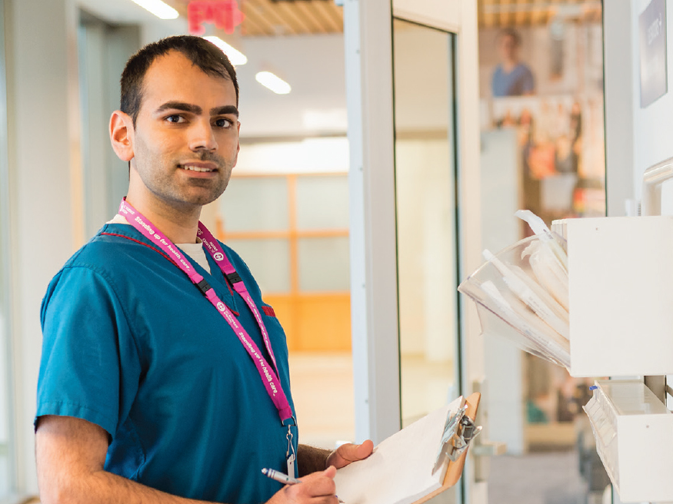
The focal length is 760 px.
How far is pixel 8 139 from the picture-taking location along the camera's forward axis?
490 centimetres

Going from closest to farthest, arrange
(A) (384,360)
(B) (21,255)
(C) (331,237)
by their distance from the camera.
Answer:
(A) (384,360)
(B) (21,255)
(C) (331,237)

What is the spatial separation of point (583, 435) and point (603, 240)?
2007mm

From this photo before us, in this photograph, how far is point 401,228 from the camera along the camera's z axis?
2156 millimetres

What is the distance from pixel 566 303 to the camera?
1.20 m

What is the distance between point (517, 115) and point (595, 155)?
0.51m

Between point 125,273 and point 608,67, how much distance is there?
1.39 metres

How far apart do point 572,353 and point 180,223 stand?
69cm

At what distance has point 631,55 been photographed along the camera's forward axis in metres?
1.96

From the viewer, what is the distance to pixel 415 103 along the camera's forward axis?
2173 mm

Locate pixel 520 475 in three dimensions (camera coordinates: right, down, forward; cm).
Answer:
(63, 77, 269)

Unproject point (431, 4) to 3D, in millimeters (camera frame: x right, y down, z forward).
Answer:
(264, -690, 2155)

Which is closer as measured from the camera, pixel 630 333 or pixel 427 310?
pixel 630 333

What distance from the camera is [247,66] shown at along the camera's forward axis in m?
8.99

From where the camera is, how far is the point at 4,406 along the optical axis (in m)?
4.91

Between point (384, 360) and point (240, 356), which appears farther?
point (384, 360)

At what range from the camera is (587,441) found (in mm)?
2891

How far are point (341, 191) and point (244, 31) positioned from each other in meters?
2.40

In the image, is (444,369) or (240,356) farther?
(444,369)

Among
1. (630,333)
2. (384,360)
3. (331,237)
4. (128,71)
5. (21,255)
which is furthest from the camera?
(331,237)

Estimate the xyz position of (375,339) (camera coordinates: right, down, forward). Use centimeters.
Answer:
(10, 23, 204)

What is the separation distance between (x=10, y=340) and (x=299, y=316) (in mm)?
5473

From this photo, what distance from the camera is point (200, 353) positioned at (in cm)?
121
